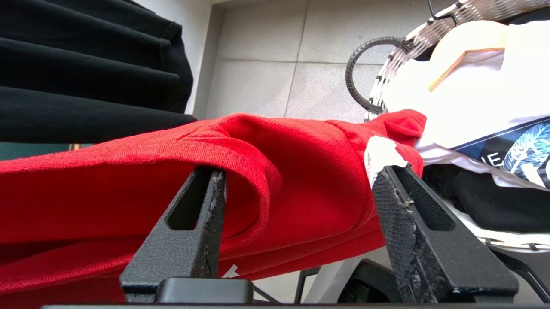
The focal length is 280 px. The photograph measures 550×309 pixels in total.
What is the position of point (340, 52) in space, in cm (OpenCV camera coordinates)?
(22.3, -35.6, 96.0)

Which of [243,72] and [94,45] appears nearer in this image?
[94,45]

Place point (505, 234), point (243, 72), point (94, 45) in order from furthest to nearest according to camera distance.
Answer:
point (243, 72), point (94, 45), point (505, 234)

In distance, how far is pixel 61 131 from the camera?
1.371 feet

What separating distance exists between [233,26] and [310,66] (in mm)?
593

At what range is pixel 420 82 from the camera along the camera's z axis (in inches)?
17.76

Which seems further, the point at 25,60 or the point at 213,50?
the point at 213,50

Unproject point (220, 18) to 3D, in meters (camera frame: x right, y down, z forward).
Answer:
(-0.294, -0.721, 1.458)

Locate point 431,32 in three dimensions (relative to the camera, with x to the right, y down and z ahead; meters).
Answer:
(0.258, -0.203, 0.457)

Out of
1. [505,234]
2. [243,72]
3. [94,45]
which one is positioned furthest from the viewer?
[243,72]

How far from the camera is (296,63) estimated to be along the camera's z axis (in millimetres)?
1103

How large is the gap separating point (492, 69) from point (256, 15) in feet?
3.673

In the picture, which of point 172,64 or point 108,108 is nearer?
point 108,108

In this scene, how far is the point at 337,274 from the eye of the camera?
63.9 centimetres

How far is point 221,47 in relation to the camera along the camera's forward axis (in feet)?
4.902

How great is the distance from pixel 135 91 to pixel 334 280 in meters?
0.589

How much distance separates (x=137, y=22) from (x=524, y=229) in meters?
0.756

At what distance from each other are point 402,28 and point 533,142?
59.6 centimetres

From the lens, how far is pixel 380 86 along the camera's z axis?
50.9cm

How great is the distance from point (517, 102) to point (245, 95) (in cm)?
110.2

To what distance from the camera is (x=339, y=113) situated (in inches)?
37.37

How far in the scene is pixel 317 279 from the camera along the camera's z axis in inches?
27.45

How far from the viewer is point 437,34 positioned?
1.507ft
